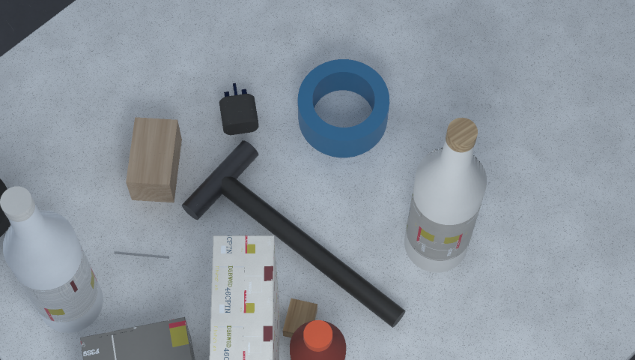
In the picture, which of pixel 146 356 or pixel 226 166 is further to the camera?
pixel 226 166

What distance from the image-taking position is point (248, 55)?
163.4 centimetres

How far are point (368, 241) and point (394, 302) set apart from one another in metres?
0.091

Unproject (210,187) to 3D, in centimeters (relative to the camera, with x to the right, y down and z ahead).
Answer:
(-12.8, 0.9, 153.1)

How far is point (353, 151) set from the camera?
61.46 inches

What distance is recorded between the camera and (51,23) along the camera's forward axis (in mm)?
1653

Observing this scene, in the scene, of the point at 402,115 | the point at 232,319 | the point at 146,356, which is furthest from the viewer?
the point at 402,115

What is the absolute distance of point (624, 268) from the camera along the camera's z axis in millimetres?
1518

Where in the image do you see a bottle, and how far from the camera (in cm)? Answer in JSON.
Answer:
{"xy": [49, 264], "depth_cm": 130.5}

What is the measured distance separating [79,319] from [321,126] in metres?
0.364

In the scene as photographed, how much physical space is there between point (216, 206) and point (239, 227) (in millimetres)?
39

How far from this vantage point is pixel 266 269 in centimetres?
127.2

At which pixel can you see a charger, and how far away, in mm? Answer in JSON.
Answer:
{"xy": [238, 112], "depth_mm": 1562}

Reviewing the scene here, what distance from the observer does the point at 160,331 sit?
1401mm

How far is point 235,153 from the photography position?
5.085ft

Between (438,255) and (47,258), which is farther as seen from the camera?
(438,255)

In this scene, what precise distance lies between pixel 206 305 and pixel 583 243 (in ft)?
1.492

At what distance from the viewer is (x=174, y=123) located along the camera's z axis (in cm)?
153.5

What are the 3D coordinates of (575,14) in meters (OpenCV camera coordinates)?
(0.334, -0.214, 1.659)
